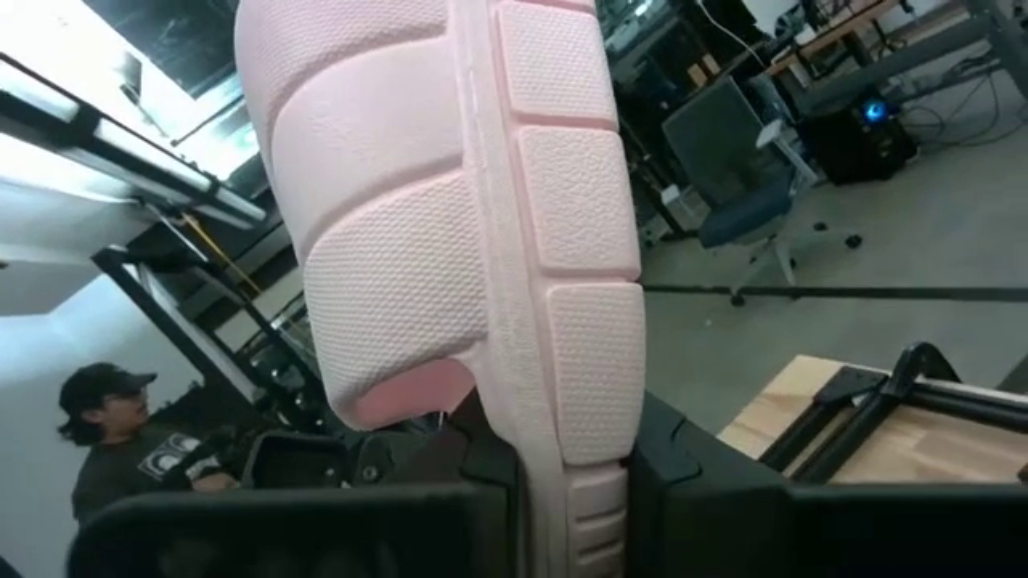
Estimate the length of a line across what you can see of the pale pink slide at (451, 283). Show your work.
Actual size ≈ 5.5 cm
Endpoints: (308, 308), (636, 251)
Size in pixels = √((636 - 308)² + (308 - 251)²) = 333 px
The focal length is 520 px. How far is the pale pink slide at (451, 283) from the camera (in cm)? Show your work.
Depth = focal length · actual size / size in pixels = 520 · 5.5 / 333 = 8.6 cm
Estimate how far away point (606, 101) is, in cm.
8.7
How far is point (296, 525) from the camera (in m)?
0.035
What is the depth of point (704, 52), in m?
3.795
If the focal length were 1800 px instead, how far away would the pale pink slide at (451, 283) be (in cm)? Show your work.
Depth = focal length · actual size / size in pixels = 1800 · 5.5 / 333 = 29.7 cm
